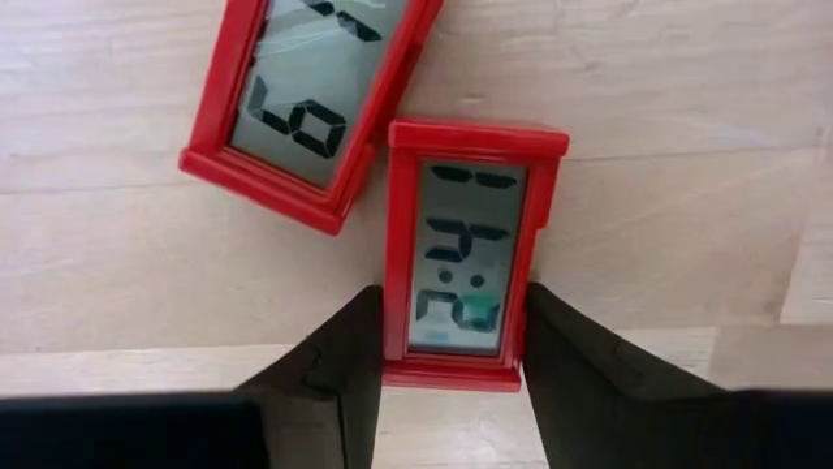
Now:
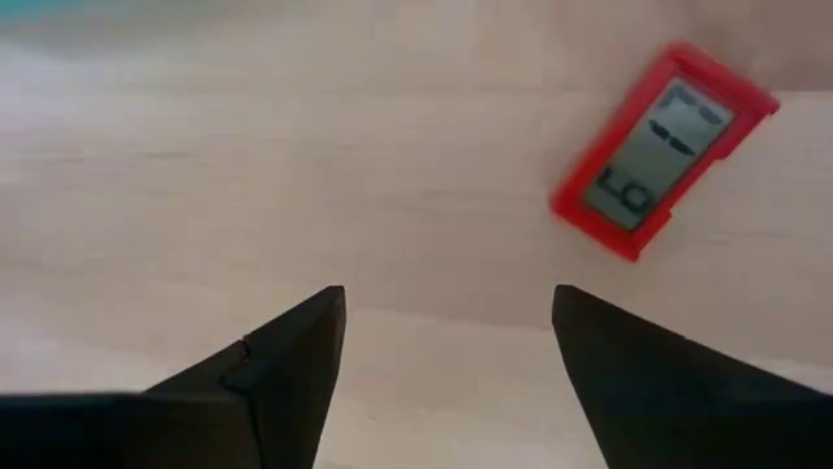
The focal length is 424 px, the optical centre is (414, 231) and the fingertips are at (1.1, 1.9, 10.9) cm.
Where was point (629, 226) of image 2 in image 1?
[320, 180]
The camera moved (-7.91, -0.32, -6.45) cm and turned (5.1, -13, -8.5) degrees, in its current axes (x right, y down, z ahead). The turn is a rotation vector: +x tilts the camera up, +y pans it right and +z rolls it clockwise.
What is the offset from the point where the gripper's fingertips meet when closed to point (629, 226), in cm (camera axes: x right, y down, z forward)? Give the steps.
Same point in image 1: (320, 180)
Lens distortion: small
With the camera's turn undone = (320, 180) rotated by (-5.1, 13, 8.5) degrees = (423, 213)
Shift in x = 423 - 629 = -206 px
Pixels from centre = 423 - 414 = 9 px
Depth = (focal length × move right - pixels from centre × move ahead) / shift = (424 × (-7.91) - 9 × (-6.45)) / (-206) = (-3353.84 - (-58.05)) / (-206) = -3295.79 / (-206) = 16.0 cm
Right of the camera = (x - centre x) × depth / focal length = (629 - 414) × 16.0 / 424 = 8.1 cm
Down from the camera = (y - centre y) × depth / focal length = (226 - 231) × 16.0 / 424 = -0.2 cm
From the fingertips = (right, down, depth) - fingertips = (8.1, -0.2, 16.0) - (1.1, 1.9, 10.9) = (7.0, -2.1, 5.1) cm
If I closed now, would that point be between the fingertips? no
